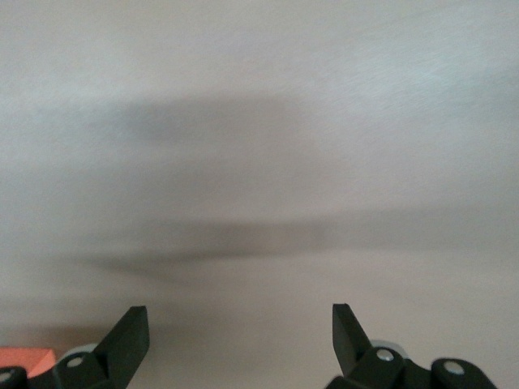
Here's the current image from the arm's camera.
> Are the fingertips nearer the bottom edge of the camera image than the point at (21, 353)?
no
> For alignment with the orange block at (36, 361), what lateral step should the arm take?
left: 205 mm
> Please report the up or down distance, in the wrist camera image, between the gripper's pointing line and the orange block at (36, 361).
down: 115 mm
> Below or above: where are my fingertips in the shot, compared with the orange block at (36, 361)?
above
